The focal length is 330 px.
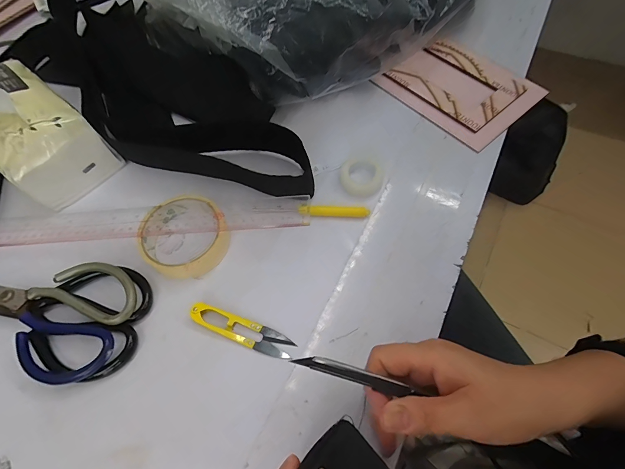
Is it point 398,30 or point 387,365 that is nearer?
point 387,365

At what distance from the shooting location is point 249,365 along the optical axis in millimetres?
299

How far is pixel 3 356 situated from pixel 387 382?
1.170 feet

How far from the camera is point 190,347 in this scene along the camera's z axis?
30.5cm

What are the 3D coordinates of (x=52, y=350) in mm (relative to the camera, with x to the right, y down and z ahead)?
(-248, 111, 315)

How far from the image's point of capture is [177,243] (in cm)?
36.4

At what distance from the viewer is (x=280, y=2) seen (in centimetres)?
32.4

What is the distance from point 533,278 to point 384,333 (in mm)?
1545

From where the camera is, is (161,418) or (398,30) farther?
(398,30)

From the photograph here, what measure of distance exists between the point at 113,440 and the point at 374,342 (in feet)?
0.767

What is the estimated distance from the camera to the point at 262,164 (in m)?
0.411

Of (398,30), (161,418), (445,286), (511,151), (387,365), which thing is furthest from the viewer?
(511,151)

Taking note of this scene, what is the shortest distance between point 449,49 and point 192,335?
1.655ft

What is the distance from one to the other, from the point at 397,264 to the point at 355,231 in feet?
0.182

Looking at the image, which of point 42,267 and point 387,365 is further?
point 42,267

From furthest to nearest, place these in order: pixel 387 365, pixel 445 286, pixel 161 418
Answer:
pixel 445 286, pixel 161 418, pixel 387 365

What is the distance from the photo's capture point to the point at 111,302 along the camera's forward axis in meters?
0.329

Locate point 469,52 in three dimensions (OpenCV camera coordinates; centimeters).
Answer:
(22.1, -25.7, 46.8)

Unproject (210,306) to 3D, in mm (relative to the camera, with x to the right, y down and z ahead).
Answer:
(-99, 70, 319)

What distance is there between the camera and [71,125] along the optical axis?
1.144ft

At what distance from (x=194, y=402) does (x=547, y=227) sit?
1567mm

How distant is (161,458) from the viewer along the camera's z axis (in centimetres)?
26.5

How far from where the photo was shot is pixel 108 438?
10.79 inches
